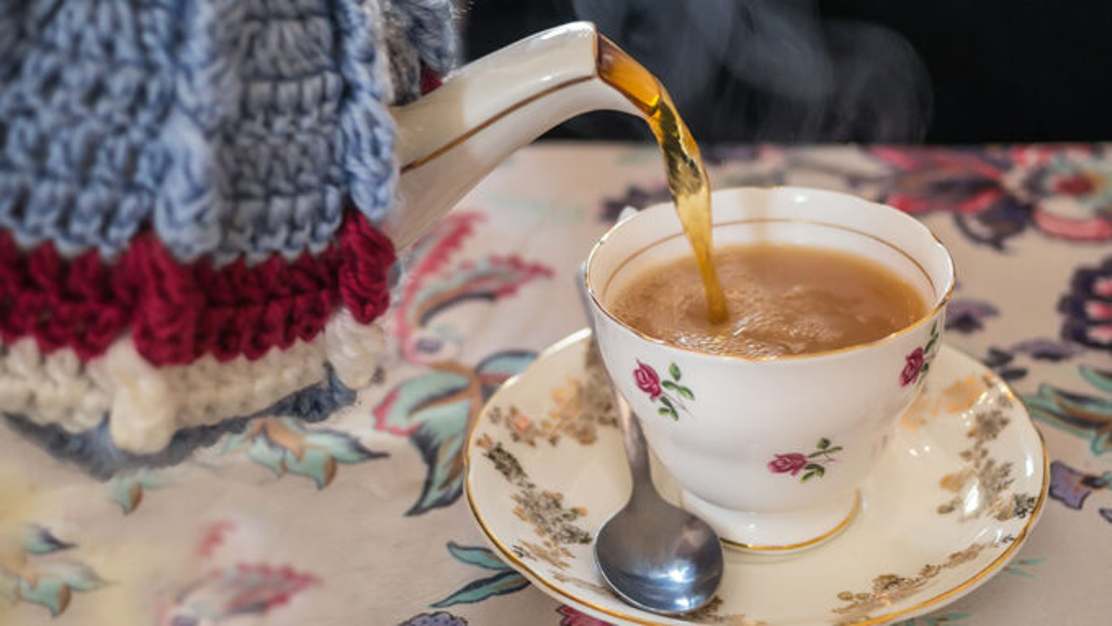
[request] What's the camera's distance to the teacup rim @ 782,358 (cm)? Roughly is fine. Just the number.
[reply] 35
[request] What's the camera's distance to the teacup foot @ 774,525 (cm)? Roughly is fine. Just the number.
[reply] 39
[request] What's the camera's distance to the white teacup @ 784,404 (cm)? Roughly is fine. Just the number.
[reply] 36
[request] What's the camera's distance to point 738,322 (cm)? Roughly is fine. Just the number.
[reply] 40
